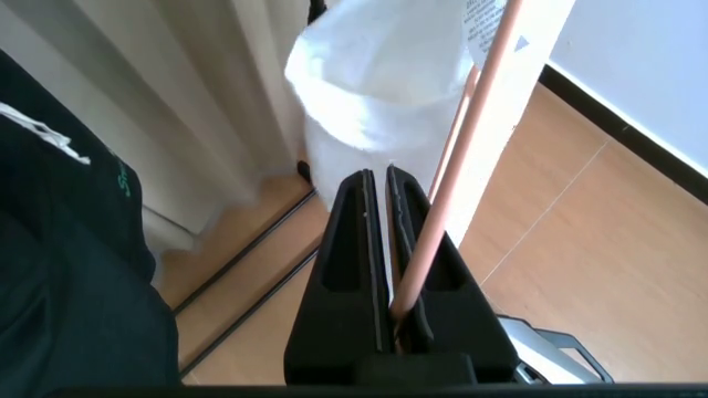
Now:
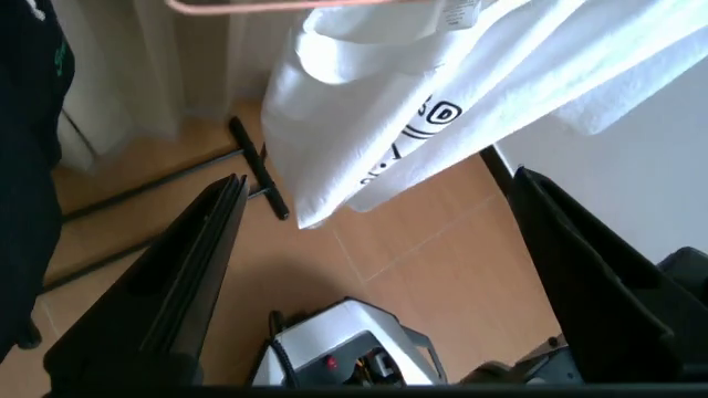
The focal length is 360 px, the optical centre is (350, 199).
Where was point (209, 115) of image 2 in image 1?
[277, 168]
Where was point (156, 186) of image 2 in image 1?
[252, 249]
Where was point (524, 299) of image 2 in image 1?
[690, 254]
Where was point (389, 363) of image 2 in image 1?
[534, 373]
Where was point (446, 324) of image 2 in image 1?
[592, 309]
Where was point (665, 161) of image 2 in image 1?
out of view
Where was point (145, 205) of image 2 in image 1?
[248, 268]
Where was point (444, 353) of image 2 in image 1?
[600, 343]
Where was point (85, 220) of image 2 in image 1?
[205, 297]
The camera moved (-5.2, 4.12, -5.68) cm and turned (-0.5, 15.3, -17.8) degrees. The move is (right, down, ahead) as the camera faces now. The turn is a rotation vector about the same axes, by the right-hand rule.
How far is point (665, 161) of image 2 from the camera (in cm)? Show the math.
In image 1: out of view, so can't triangulate
Depth by eye ≈ 114.2 cm
